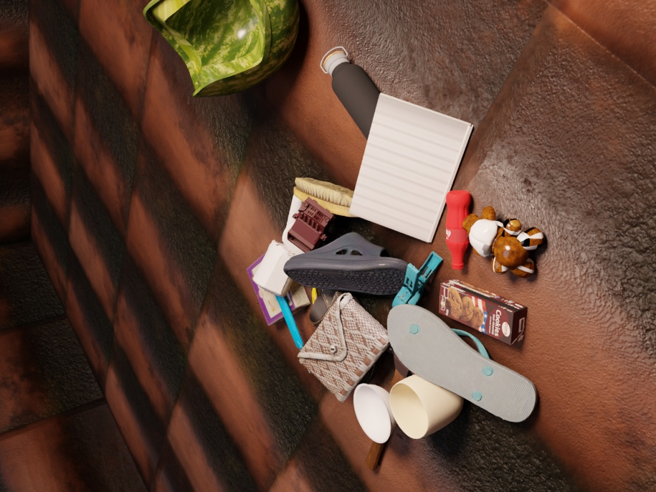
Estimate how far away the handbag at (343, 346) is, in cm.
120.3
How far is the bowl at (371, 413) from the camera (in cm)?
119.6
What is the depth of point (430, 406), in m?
1.040
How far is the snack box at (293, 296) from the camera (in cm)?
145.2
